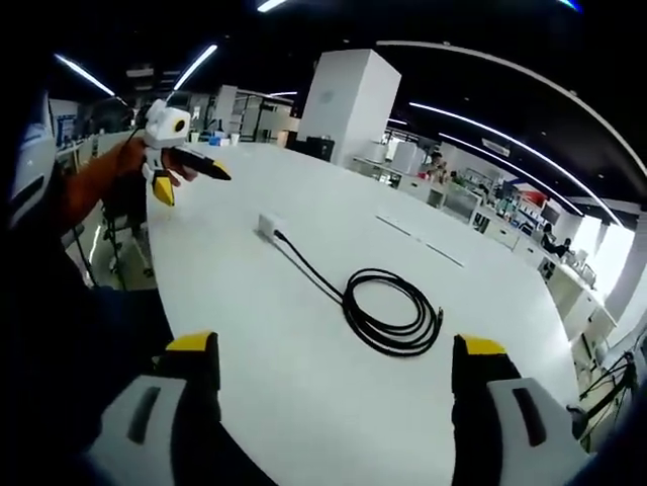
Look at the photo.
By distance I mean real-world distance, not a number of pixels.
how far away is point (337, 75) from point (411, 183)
approximately 208.6 cm

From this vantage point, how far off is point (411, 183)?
approximately 231.8 cm

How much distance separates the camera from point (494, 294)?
approximately 40.6 cm

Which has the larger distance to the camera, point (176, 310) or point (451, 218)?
point (451, 218)

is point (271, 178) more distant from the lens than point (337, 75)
nope

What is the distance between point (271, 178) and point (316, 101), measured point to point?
approximately 296.5 cm

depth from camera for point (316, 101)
approximately 288.3 cm

